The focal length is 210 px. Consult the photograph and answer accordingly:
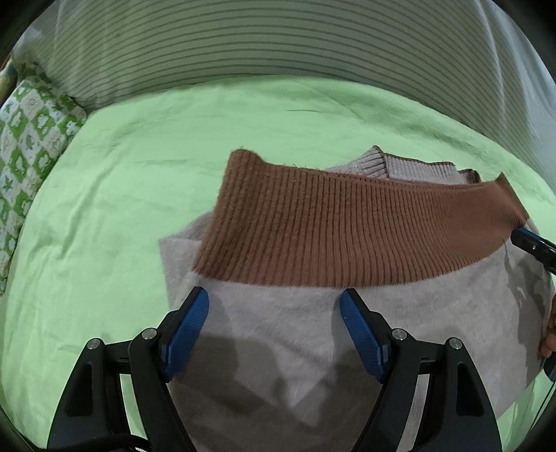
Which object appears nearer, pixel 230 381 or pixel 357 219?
pixel 230 381

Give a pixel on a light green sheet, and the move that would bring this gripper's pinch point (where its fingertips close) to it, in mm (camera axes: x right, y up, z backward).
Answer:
[146, 195], offset (-118, 68, -37)

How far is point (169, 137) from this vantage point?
194 millimetres

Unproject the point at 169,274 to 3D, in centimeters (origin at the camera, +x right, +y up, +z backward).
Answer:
(-7.3, -2.9, -13.2)

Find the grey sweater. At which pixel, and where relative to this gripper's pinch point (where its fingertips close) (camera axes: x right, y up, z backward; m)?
[278,334], offset (0.002, -0.024, 0.018)

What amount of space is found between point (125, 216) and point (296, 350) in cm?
17.3

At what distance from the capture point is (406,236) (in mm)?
143

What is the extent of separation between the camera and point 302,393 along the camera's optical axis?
0.099 metres

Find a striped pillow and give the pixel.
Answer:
(264, 38)

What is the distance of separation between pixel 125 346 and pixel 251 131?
189mm

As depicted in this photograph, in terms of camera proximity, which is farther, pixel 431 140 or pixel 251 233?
pixel 431 140

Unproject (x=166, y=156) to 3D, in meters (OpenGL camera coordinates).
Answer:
(-0.110, 0.076, -0.185)

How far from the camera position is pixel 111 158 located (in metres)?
0.178

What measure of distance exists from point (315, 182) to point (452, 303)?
0.471 feet

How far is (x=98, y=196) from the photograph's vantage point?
0.515ft

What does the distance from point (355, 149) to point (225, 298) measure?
17.3 centimetres

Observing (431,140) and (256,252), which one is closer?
(256,252)

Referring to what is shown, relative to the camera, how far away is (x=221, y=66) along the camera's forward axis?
197 mm

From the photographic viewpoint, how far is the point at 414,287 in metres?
0.124

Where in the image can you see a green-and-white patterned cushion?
(28,139)

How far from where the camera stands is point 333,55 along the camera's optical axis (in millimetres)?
178
